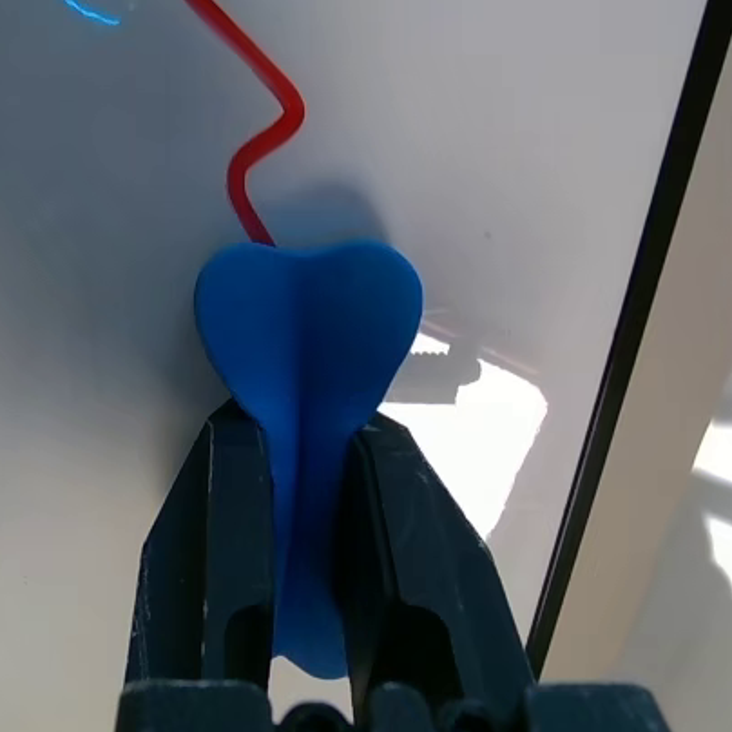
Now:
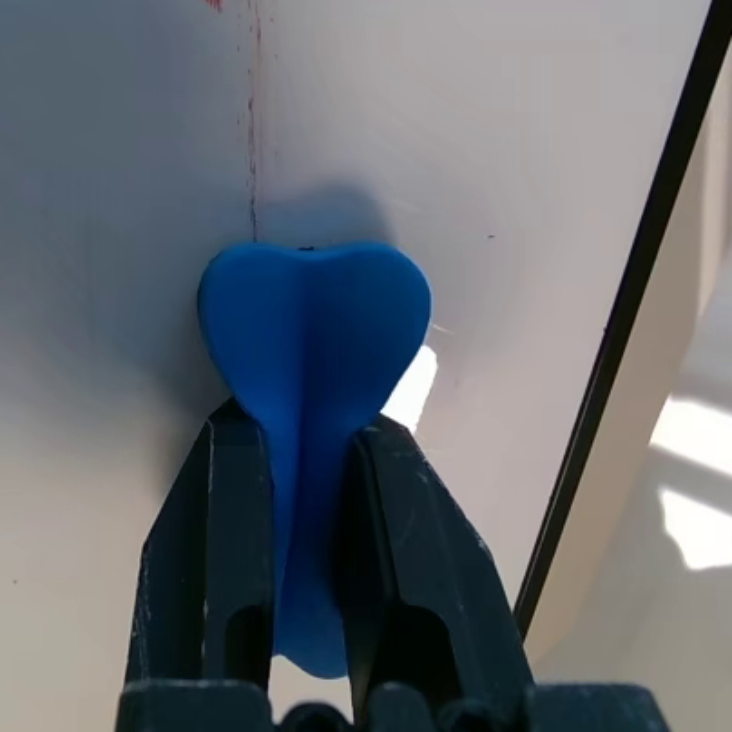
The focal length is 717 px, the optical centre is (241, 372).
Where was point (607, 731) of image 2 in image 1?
on the gripper
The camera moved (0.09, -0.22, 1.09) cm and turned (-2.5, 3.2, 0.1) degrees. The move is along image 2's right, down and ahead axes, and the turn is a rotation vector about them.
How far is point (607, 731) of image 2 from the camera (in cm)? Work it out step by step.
Same point in image 1: it moves with the camera, so can't triangulate
Depth ≈ 6.2 cm
